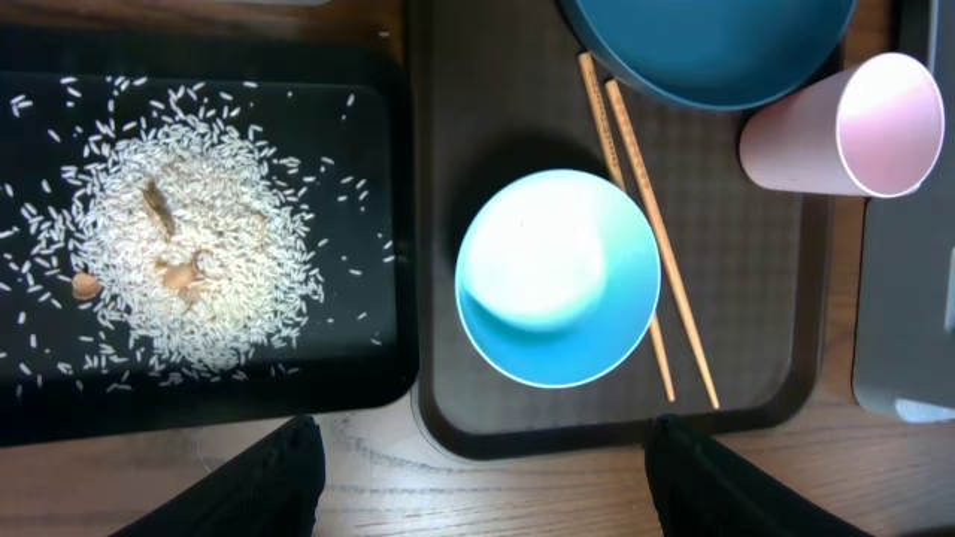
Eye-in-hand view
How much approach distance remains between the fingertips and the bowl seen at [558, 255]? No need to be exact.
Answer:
212 millimetres
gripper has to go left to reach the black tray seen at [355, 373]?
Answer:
Yes
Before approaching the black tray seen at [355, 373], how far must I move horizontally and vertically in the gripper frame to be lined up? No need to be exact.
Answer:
Left by 74 millimetres; down by 112 millimetres
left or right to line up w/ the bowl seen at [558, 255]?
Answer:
Right
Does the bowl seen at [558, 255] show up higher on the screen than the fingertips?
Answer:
Yes
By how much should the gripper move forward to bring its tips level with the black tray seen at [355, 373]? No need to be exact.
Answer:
162 millimetres
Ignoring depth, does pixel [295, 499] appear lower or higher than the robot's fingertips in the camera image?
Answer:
Lower
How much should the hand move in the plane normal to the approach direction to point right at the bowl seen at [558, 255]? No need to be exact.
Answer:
Right by 50 millimetres; down by 57 millimetres
